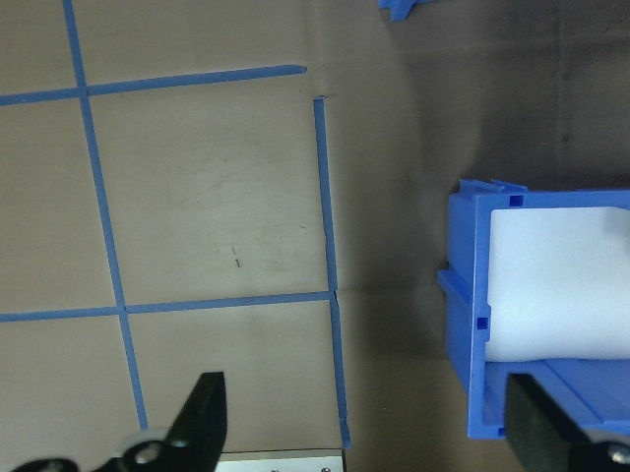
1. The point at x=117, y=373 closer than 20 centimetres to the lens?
No
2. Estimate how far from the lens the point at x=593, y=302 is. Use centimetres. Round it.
46
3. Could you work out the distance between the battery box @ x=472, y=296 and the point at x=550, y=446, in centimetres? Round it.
25
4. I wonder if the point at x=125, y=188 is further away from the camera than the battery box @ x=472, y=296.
Yes
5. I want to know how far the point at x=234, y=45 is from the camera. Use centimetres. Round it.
45
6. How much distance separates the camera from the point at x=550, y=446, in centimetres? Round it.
11
